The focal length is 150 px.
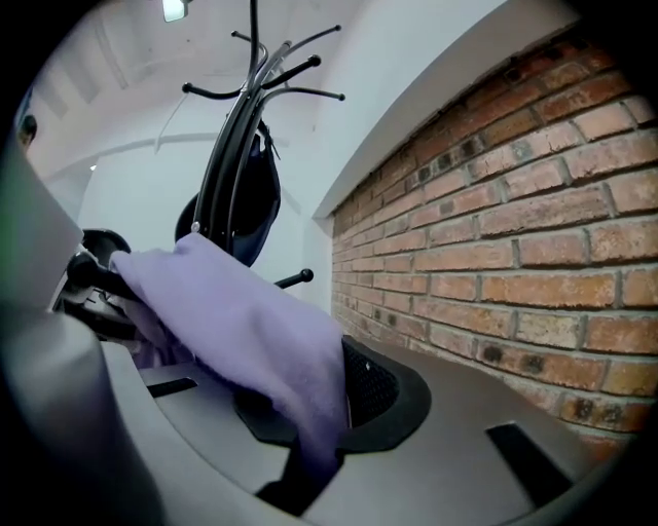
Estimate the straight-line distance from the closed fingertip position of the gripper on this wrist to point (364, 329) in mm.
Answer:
543

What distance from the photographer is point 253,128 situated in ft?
0.595

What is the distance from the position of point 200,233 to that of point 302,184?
1.044m

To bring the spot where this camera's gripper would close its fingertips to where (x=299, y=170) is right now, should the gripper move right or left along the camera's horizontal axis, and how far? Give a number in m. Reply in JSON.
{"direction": "left", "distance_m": 0.250}

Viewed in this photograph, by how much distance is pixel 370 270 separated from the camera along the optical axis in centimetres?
57.7

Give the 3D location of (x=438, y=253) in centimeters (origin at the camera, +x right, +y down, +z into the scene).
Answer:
(23.7, -2.0, 31.4)

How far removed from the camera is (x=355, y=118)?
1.337ft

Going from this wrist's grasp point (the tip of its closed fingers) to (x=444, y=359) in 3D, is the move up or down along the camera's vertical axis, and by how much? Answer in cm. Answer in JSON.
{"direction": "down", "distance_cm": 15.9}

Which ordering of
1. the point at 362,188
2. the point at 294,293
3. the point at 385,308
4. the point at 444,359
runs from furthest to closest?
the point at 294,293, the point at 362,188, the point at 385,308, the point at 444,359

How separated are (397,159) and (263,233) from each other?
1.591 feet

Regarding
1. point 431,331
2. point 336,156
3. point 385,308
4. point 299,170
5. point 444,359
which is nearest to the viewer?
point 444,359

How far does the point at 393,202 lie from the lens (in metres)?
0.467

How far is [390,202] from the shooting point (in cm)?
48.0

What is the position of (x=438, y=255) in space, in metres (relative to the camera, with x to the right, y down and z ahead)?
(0.236, -0.015, 0.313)

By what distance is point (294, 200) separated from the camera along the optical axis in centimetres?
100.5

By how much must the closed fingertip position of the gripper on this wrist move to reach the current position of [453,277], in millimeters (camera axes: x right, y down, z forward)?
(255, -20, 168)

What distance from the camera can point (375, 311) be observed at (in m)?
0.526

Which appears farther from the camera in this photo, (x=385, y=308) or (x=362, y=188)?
(x=362, y=188)

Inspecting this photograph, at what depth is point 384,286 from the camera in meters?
0.495

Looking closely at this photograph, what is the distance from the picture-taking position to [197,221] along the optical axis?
0.138 metres

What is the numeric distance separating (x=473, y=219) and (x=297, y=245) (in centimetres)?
99.7

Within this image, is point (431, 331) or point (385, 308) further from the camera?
point (385, 308)

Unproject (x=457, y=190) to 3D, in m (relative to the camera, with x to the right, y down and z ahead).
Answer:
(0.262, -0.153, 0.263)

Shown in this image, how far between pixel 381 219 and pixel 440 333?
39.6 cm

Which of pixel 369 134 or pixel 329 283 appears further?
pixel 329 283

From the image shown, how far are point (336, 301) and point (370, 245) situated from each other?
17.00 inches

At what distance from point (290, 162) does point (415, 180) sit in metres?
1.020
